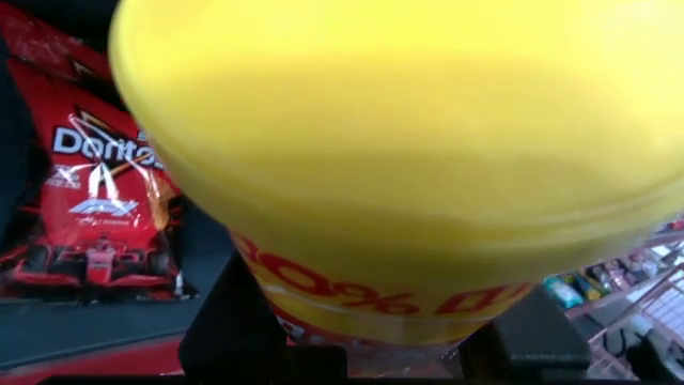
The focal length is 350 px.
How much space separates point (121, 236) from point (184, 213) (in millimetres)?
76

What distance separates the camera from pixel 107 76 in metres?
0.400

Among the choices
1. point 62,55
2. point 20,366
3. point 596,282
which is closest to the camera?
point 20,366

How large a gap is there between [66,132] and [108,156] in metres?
0.040

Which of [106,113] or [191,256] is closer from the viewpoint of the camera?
[106,113]

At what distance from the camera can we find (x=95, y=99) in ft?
1.137

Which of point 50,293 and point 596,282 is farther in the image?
point 596,282

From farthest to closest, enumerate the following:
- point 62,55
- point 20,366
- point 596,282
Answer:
1. point 596,282
2. point 62,55
3. point 20,366

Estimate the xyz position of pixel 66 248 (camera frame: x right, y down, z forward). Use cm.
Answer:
(-25.1, 5.2, 32.8)

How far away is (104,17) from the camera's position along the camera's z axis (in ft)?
1.313

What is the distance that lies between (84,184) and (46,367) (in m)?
0.165

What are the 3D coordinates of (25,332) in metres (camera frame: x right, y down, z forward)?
(-0.289, 0.130, 0.329)

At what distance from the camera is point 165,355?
0.366 m

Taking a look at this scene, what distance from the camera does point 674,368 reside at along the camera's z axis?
1.778m

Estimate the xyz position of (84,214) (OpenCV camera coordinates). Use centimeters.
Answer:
(-23.7, 2.0, 33.1)

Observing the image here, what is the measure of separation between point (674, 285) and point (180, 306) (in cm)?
206.0

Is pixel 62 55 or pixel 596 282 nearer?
pixel 62 55

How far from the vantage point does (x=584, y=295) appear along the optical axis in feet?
4.961

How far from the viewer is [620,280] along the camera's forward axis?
1.723 m

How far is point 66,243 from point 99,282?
4.9 cm

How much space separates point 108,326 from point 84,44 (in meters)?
0.305

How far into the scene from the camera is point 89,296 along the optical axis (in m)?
0.352

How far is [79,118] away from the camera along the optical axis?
1.107 feet
